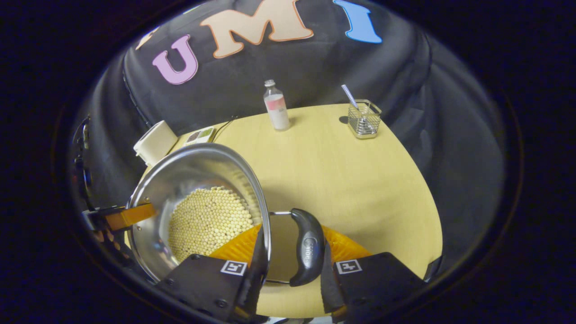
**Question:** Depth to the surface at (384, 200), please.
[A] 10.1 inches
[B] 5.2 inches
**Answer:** A

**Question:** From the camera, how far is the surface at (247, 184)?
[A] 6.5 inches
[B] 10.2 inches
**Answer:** A

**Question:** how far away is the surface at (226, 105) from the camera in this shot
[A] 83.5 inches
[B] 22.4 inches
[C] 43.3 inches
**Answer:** B

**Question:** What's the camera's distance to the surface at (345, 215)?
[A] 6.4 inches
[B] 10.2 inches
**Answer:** B

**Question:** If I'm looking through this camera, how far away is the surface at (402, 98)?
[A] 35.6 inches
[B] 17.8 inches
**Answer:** B

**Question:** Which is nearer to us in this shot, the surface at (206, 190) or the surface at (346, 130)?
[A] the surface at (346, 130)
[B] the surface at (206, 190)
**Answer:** B

